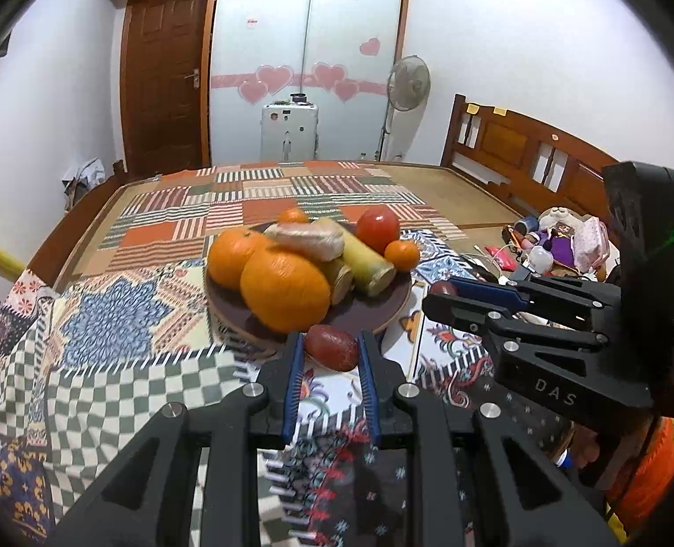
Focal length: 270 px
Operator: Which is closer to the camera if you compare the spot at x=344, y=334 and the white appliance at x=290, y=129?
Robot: The spot at x=344, y=334, I think.
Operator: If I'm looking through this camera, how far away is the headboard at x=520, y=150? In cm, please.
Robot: 104.2 cm, roughly.
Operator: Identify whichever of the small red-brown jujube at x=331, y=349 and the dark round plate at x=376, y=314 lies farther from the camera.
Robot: Farther: the dark round plate
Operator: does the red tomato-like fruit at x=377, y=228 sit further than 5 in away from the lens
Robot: yes
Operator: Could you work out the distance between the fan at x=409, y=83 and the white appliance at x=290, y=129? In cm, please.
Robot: About 85.3 cm.
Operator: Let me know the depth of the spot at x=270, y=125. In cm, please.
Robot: The camera is 149.7 cm from the spot at x=270, y=125.
